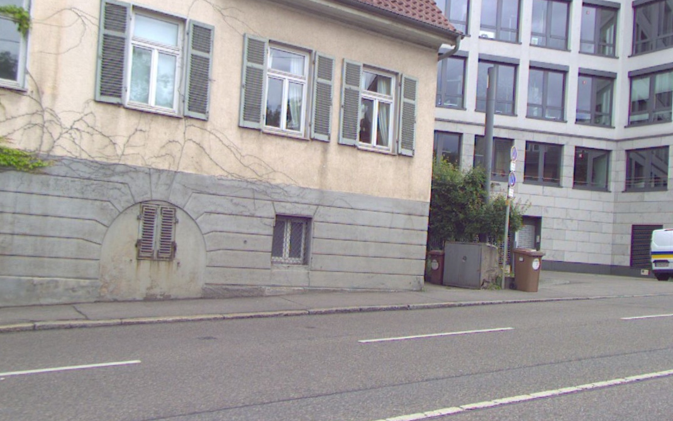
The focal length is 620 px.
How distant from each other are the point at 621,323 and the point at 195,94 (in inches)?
331

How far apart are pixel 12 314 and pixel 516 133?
1037 inches

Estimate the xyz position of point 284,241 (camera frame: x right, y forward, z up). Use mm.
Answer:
(-1134, 13250, -636)

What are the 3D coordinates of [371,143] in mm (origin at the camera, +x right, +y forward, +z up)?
(773, 14459, 1478)

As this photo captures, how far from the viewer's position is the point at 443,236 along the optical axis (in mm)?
17308

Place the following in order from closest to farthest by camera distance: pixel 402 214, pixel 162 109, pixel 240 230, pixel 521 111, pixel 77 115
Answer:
pixel 77 115 → pixel 162 109 → pixel 240 230 → pixel 402 214 → pixel 521 111

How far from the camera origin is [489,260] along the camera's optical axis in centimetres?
1656

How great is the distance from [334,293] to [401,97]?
15.8 ft

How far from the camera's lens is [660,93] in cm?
3575

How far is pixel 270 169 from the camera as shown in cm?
1278

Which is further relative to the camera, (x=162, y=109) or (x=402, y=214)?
(x=402, y=214)

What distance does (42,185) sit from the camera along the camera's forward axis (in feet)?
33.4

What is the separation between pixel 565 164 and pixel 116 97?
2584cm

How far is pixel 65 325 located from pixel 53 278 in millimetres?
1878

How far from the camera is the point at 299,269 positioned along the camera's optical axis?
1321cm

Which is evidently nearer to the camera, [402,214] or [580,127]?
[402,214]

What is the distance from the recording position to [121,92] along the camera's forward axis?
36.0ft

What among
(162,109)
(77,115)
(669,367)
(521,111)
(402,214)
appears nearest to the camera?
(669,367)

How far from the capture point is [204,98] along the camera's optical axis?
1186 centimetres

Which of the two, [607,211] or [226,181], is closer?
[226,181]

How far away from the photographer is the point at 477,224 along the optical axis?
17458 mm

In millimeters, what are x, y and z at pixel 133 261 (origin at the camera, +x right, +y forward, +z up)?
(-3746, 11111, -899)

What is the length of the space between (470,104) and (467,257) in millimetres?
15331
